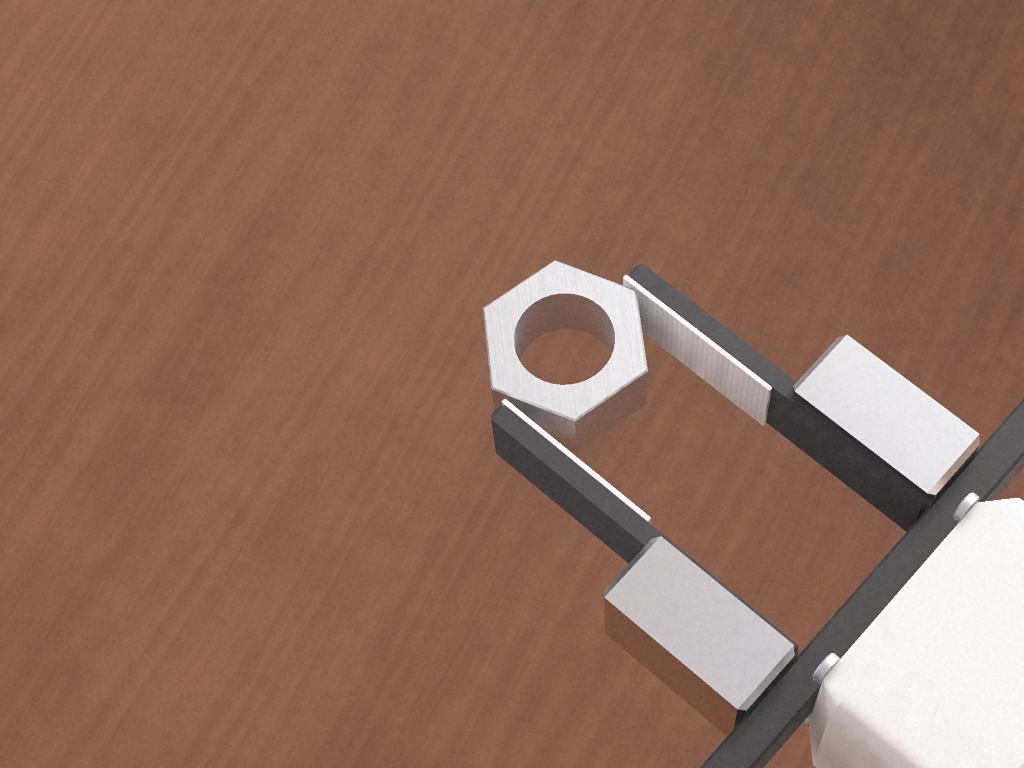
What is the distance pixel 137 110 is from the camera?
1212mm

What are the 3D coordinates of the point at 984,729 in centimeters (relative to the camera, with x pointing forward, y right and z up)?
(29.4, 6.8, -5.0)

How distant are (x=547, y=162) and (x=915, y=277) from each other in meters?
0.22

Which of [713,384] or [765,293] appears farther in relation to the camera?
[765,293]

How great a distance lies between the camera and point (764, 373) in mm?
329

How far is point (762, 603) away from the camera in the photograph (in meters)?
1.10

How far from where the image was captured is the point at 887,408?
0.32m

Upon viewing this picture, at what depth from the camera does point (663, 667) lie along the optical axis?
1.046ft

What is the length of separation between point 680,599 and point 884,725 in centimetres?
3.7

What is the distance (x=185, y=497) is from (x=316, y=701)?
137 millimetres

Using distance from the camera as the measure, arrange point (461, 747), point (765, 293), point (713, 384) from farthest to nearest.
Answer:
point (765, 293)
point (461, 747)
point (713, 384)

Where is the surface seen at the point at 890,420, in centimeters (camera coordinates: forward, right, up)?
(32.3, 6.0, -0.6)

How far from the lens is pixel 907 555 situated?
317 mm

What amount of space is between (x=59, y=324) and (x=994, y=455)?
90.6 cm

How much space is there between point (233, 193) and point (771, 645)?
0.92 metres

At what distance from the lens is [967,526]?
0.31 metres

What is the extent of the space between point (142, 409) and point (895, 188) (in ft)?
1.48

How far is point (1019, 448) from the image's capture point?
1.062 feet

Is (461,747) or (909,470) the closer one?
(909,470)

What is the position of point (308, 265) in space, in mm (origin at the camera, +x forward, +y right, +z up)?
(1174, -117, 68)

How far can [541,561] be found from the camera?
3.634 ft

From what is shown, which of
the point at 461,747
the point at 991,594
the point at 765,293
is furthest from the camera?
the point at 765,293

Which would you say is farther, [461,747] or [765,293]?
[765,293]
